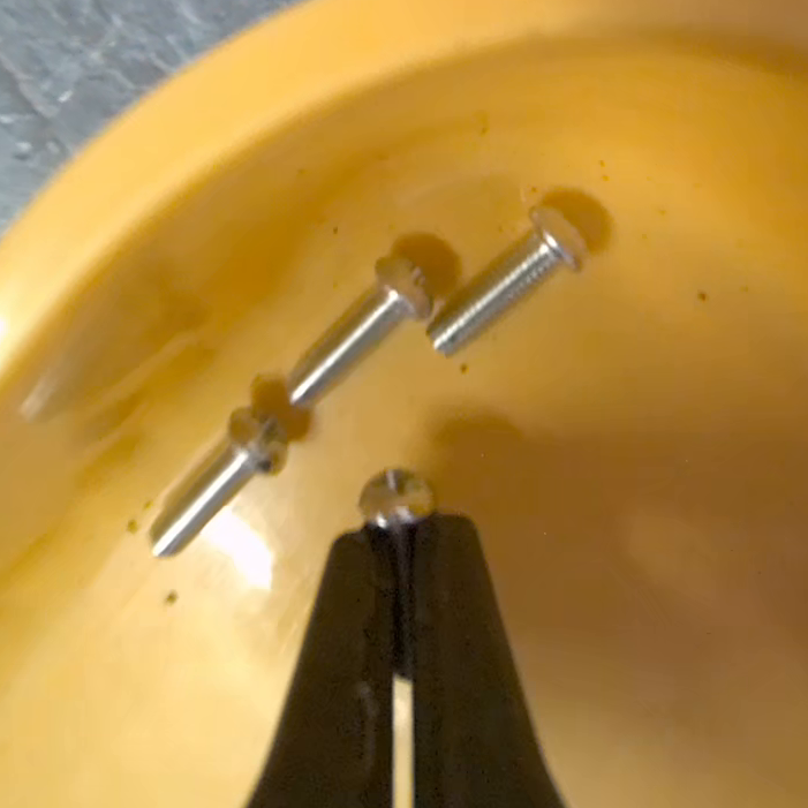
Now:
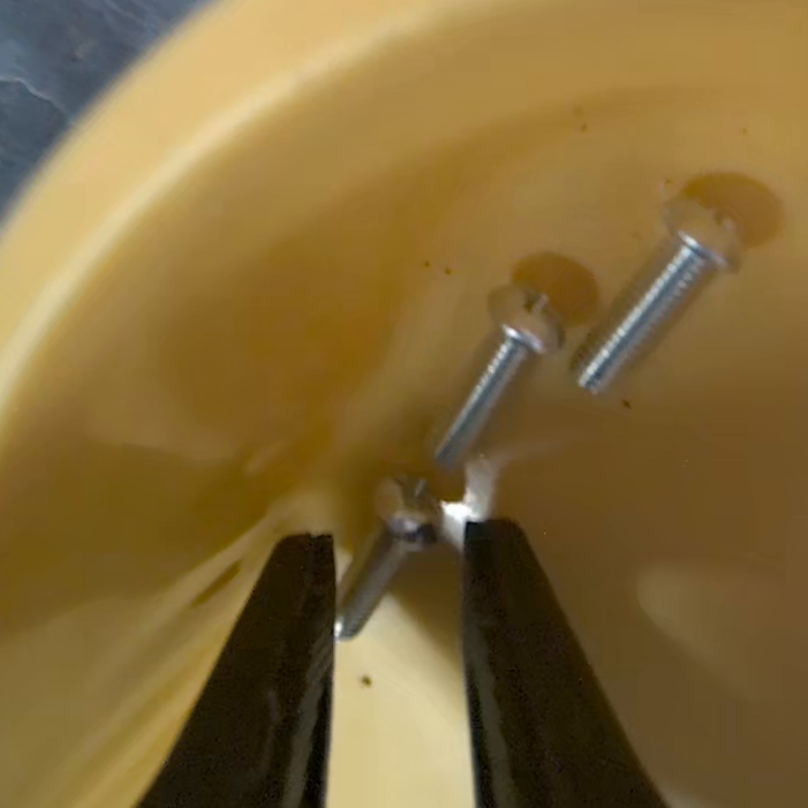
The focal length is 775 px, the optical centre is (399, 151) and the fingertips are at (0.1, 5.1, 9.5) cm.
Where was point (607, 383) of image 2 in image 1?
[455, 348]
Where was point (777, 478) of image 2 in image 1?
[564, 442]
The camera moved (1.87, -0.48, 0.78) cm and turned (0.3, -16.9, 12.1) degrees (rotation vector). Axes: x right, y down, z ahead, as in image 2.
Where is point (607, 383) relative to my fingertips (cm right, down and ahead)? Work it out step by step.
In image 1: (455, 348)
Lens distortion: small
With the camera's turn undone = (455, 348) rotated by (-0.3, 16.9, -12.1) degrees = (741, 325)
Parallax in x = 741 - 607 = 134 px
Pixels from centre = 741 - 399 = 342 px
Depth = (focal length * move right - pixels from centre * move ahead) / parallax = (775 * 1.87 - 342 * 0.78) / 134 = (1449.25 - 266.76) / 134 = 1182.49 / 134 = 8.8 cm
Right of the camera = (x - centre x) * depth / focal length = (607 - 399) * 8.8 / 775 = 2.4 cm
Down from the camera = (y - centre y) * depth / focal length = (383 - 151) * 8.8 / 775 = 2.6 cm
From the fingertips = (right, down, depth) - fingertips = (2.4, 2.6, 8.8) - (0.1, 5.1, 9.5) = (2.3, -2.5, -0.7) cm
Would the fingertips close on that exact spot? no
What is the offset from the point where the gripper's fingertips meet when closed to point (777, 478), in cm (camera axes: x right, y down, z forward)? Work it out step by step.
In image 1: (564, 442)
Lens distortion: small
With the camera's turn undone = (564, 442) rotated by (-0.3, 16.9, -12.1) degrees = (896, 412)
Parallax in x = 896 - 777 = 119 px
Pixels from centre = 896 - 399 = 497 px
Depth = (focal length * move right - pixels from centre * move ahead) / parallax = (775 * 1.87 - 497 * 0.78) / 119 = (1449.25 - 387.66) / 119 = 1061.59 / 119 = 8.9 cm
Right of the camera ~ 4.4 cm
Down from the camera ~ 3.5 cm
From the fingertips = (right, down, depth) - fingertips = (4.4, 3.5, 8.9) - (0.1, 5.1, 9.5) = (4.3, -1.6, -0.6) cm
Would the fingertips close on that exact spot? maybe
